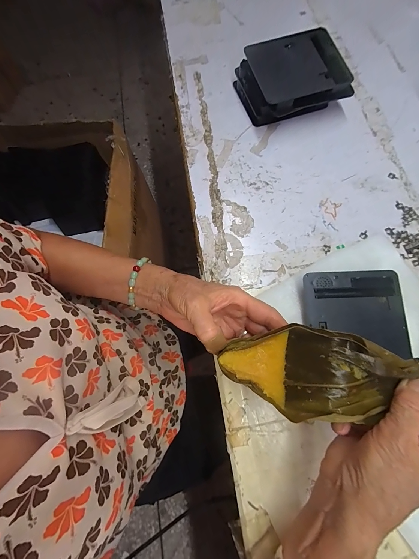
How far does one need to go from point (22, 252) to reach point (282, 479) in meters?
0.350

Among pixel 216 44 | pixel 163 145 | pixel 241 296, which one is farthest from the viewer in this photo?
pixel 163 145

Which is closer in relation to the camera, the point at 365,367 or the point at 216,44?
the point at 365,367

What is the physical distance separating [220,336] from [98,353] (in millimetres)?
129

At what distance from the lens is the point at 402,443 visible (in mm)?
166

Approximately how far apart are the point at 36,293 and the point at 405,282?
0.401 m

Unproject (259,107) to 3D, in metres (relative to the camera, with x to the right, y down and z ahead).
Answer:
(0.075, -0.261, 0.371)

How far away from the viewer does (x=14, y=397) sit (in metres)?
0.162

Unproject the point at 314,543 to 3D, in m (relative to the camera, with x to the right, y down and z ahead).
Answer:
(0.080, 0.202, 0.187)

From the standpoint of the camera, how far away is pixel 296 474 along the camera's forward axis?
252 mm

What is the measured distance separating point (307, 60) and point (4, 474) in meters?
0.560

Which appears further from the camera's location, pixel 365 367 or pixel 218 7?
pixel 218 7

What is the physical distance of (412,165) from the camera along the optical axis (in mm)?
368

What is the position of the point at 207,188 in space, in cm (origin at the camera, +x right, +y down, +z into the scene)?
(-0.4, -13.6, 36.6)

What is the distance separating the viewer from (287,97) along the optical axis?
1.124 ft

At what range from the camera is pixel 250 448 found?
26.0 centimetres

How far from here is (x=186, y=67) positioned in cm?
44.7

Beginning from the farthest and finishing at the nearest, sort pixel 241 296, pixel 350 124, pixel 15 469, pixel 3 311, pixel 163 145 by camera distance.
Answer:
pixel 163 145 > pixel 350 124 > pixel 241 296 > pixel 3 311 > pixel 15 469

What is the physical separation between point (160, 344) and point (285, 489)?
0.237 meters

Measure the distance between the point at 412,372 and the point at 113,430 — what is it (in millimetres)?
268

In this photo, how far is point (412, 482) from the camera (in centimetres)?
16.1

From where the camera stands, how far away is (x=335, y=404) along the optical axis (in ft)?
0.638
